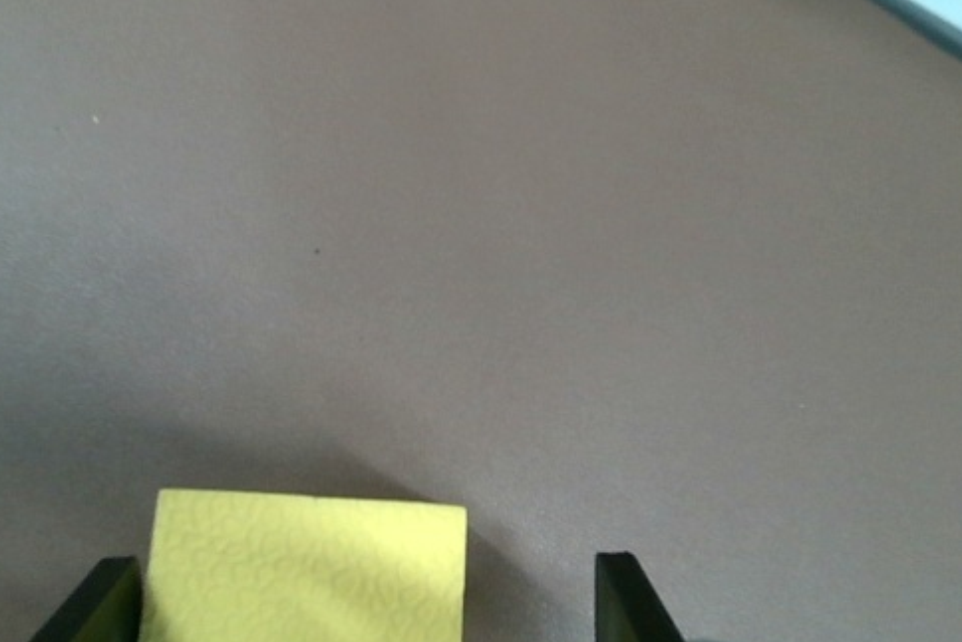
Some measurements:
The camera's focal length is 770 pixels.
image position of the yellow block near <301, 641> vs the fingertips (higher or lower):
lower
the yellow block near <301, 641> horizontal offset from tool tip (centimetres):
left: 1.1
